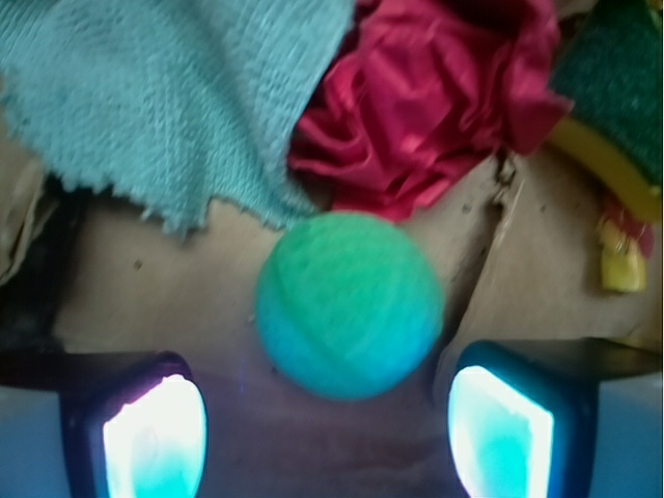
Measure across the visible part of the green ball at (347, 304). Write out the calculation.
Physical span ≈ 3.7 cm
Opposite edges: (270, 255), (426, 356)
Span in the image = √((426 - 270)² + (356 - 255)²) = 186 px
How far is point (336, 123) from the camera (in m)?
0.064
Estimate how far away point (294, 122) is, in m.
0.065
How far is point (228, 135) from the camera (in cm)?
8.1
